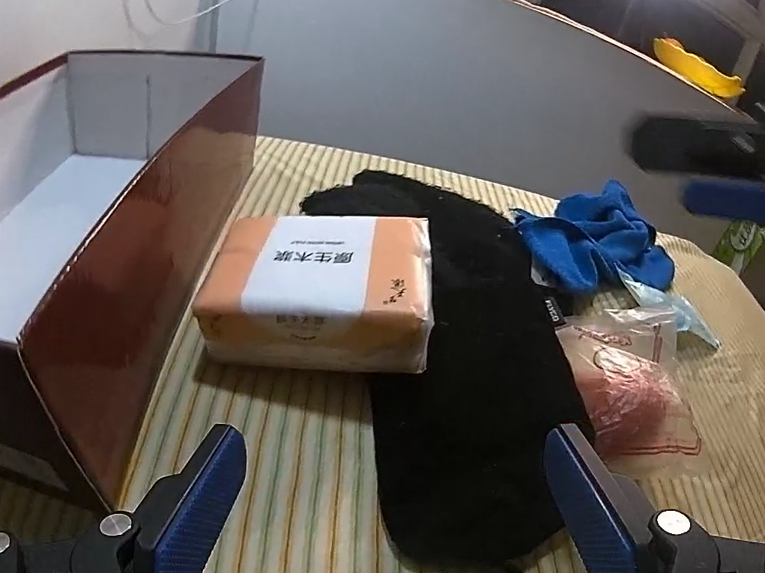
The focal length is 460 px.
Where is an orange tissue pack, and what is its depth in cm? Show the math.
Position in the image: (324, 291)
Edge pixels: (199, 291), (432, 296)
Size in the image = sqrt((432 - 199)^2 + (296 - 291)^2) = 233 px
Physical size ≈ 10.4 cm
Distance from the camera = focal length * physical size / size in the image = 460 * 10.4 / 233 = 20.5 cm
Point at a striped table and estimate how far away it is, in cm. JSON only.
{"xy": [285, 468], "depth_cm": 18.3}
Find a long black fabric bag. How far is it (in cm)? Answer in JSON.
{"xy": [466, 362], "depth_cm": 21.8}
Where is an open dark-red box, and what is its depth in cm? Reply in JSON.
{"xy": [30, 257], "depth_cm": 23.2}
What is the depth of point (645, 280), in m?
0.370
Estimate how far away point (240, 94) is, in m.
0.261
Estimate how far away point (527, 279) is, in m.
0.293
